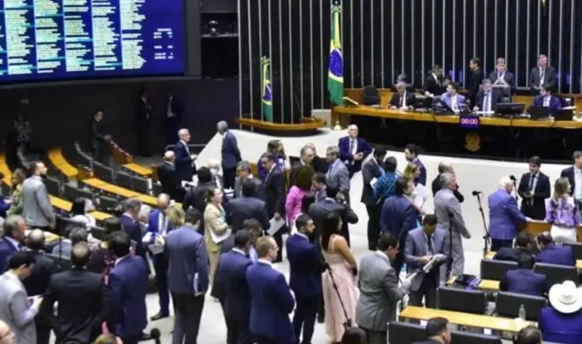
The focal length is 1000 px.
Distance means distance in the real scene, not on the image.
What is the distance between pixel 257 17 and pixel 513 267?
1085cm

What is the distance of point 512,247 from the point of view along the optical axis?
10853 millimetres

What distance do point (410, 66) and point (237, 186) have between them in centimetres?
865

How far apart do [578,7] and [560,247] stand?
9.83 m

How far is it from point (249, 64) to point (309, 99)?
1335 mm

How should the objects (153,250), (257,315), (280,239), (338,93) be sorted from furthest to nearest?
(338,93) → (280,239) → (153,250) → (257,315)

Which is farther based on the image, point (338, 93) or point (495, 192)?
point (338, 93)

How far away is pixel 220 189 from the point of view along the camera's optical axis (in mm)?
10253

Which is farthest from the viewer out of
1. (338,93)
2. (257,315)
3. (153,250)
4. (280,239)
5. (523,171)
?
(338,93)

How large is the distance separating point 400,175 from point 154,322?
10.3ft

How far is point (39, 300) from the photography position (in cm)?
747

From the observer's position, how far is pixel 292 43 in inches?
755

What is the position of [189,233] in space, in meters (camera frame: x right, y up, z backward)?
(-0.88, -0.53, -8.64)

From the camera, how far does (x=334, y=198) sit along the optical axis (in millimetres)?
9864

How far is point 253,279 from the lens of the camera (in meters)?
7.73

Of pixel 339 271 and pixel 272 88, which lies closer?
pixel 339 271

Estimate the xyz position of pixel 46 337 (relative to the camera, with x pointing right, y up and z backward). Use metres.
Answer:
(-1.99, -1.35, -8.15)

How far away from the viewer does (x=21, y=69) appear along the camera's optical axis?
1607 centimetres

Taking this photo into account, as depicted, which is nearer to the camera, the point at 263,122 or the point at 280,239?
the point at 280,239

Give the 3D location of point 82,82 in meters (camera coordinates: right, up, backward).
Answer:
(-3.50, 1.50, -16.85)

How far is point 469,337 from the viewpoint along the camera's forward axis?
23.4ft

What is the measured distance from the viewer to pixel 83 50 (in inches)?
655

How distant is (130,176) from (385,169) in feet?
15.3
